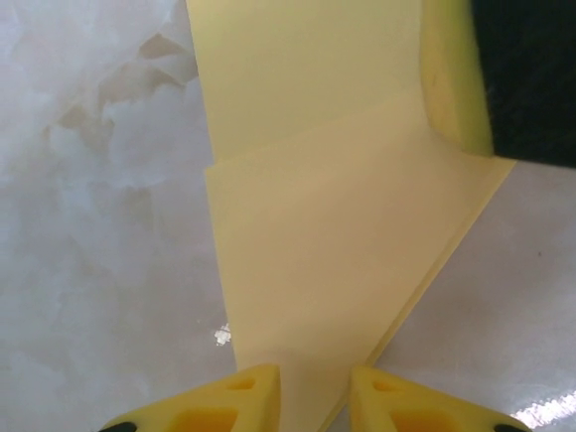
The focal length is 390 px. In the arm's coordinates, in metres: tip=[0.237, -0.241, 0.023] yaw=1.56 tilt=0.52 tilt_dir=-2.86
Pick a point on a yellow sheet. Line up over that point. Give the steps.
Yellow sheet: pixel (343, 206)
Spot straight below the gripper: (323, 368)
Offset right in the picture ≈ 0.006 m
Offset up in the picture ≈ 0.045 m
Picture right, in the arm's axes = (cos(yaw), sin(yaw)) = (cos(1.56), sin(1.56)) = (0.011, 1.000)
Picture up, in the arm's axes = (-sin(yaw), cos(yaw)) = (-1.000, 0.011)
Move = offset right * picture right + offset up * picture up = 0.006 * (0.011, 1.000) + 0.045 * (-1.000, 0.011) = (-0.045, 0.006) m
New position = tip + move = (0.237, -0.241) + (-0.045, 0.006) = (0.192, -0.235) m
Distance to move = sqrt((-0.045)^2 + 0.006^2) = 0.045 m
Lined up to begin with (within 0.02 m)? 0.045 >= 0.02, so no
